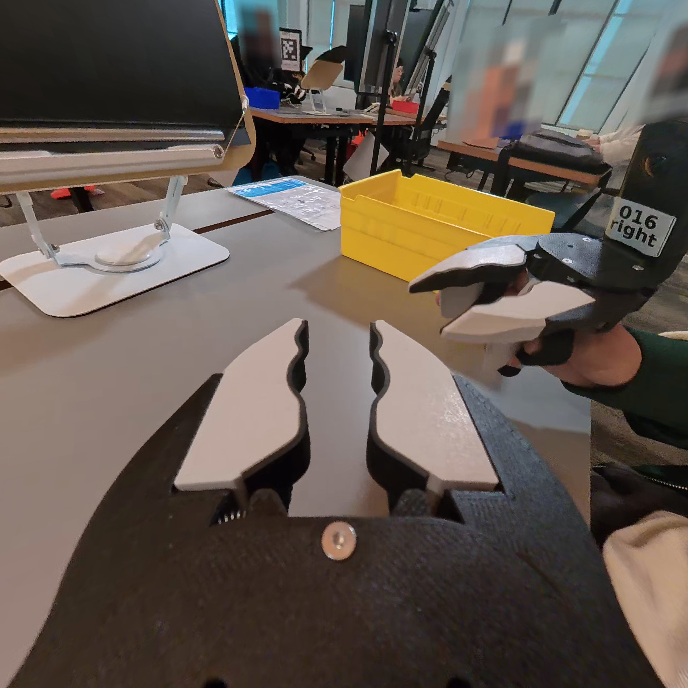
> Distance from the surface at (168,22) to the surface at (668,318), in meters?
2.972 m
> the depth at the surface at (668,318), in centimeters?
200.1 cm
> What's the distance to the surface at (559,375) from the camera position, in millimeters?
253 mm
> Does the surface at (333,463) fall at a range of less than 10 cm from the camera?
no
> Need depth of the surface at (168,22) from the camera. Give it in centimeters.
27.4 cm
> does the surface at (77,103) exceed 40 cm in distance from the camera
no
